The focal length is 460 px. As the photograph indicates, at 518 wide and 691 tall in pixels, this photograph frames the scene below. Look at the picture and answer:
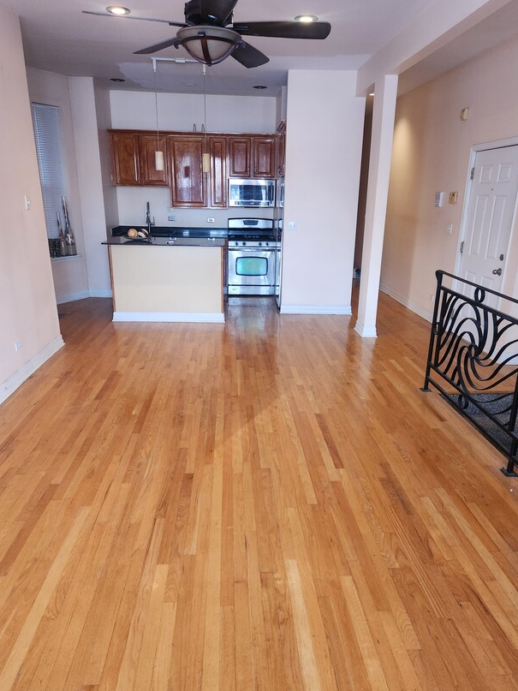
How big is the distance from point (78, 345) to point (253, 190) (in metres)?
3.76

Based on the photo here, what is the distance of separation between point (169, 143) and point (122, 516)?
6200 mm

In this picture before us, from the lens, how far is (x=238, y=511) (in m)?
2.41

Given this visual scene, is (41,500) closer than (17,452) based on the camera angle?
Yes

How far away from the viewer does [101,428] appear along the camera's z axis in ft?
10.7

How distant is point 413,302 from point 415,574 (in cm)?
522

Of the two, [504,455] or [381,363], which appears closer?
[504,455]

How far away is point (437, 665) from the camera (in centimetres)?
162

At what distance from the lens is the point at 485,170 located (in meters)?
4.90

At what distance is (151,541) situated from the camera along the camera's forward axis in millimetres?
2187

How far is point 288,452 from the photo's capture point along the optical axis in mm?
2989

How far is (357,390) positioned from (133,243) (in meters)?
3.39

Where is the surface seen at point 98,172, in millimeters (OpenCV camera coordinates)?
(-2347, -2518, 6824)

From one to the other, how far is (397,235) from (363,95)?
2.37 m

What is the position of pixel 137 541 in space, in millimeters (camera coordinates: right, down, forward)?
(-576, 929, 2184)

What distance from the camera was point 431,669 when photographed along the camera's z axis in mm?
1604

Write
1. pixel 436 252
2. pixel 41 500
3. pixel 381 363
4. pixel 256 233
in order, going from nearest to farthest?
pixel 41 500, pixel 381 363, pixel 436 252, pixel 256 233

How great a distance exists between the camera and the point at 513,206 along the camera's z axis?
4.45m

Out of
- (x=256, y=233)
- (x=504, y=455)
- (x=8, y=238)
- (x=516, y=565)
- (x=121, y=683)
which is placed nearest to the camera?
(x=121, y=683)

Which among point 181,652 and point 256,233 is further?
point 256,233

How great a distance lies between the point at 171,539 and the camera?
2211 mm

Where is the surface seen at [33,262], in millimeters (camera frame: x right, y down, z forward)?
(-2099, -772, 4349)

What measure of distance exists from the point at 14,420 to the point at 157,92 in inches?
228
